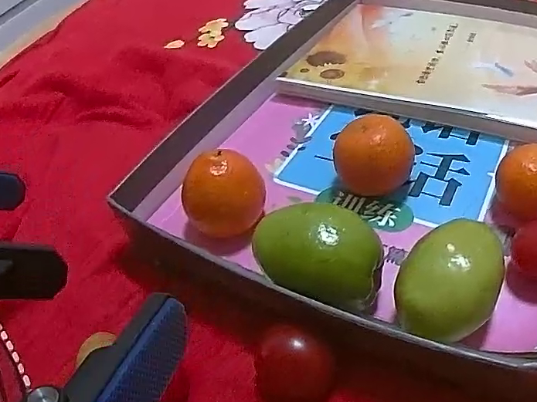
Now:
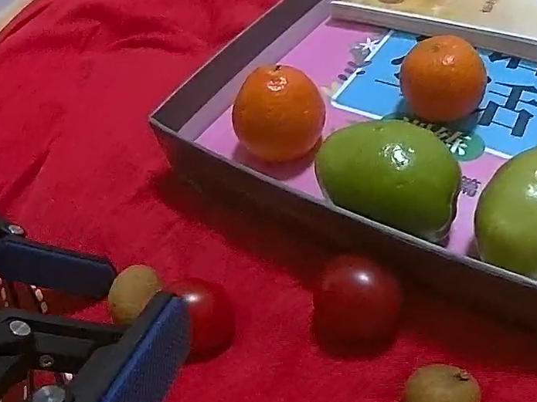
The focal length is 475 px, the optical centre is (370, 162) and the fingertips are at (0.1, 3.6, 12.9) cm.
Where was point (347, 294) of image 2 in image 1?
[284, 359]
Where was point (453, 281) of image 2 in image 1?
[376, 345]
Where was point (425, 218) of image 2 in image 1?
[347, 291]
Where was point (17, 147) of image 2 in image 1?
out of view
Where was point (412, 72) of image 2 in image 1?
[343, 152]
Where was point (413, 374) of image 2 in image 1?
out of view
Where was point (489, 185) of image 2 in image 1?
[408, 257]
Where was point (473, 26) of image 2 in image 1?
[406, 99]
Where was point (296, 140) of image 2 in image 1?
[237, 219]
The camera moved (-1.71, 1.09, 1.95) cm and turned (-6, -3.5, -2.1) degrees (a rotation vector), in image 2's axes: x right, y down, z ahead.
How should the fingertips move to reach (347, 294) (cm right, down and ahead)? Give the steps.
Same point in image 1: (284, 359)
Lens distortion: too large to triangulate
Depth ≈ 15.2 cm
Right of the camera = (x - centre x) * depth / focal length = (347 - 370) * 15.2 / 475 = -0.7 cm
Down from the camera = (y - centre y) * depth / focal length = (294 - 162) * 15.2 / 475 = 4.2 cm
Offset = (right, down, depth) - fingertips = (-0.7, 4.2, 15.2) - (0.1, 3.6, 12.9) = (-0.8, 0.6, 2.3) cm
If I closed now, would that point be between the fingertips? no
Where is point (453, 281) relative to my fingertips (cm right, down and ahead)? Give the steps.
Same point in image 1: (376, 345)
Lens distortion: small
Without the rotation = (376, 345) rotated by (6, 3.5, 2.1) degrees = (399, 291)
Parallax in x = 399 - 453 = -54 px
Pixels from centre = 399 - 370 = 29 px
Depth = (focal length * move right - pixels from centre * move ahead) / parallax = (475 * (-1.71) - 29 * 1.95) / (-54) = (-812.25 - 56.55) / (-54) = -868.8 / (-54) = 16.1 cm
Right of the camera ≈ 2.9 cm
Down from the camera ≈ 4.2 cm
Offset = (right, down, depth) - fingertips = (2.9, 4.2, 16.1) - (0.1, 3.6, 12.9) = (2.8, 0.6, 3.2) cm
If I closed now, would that point be between the fingertips? no
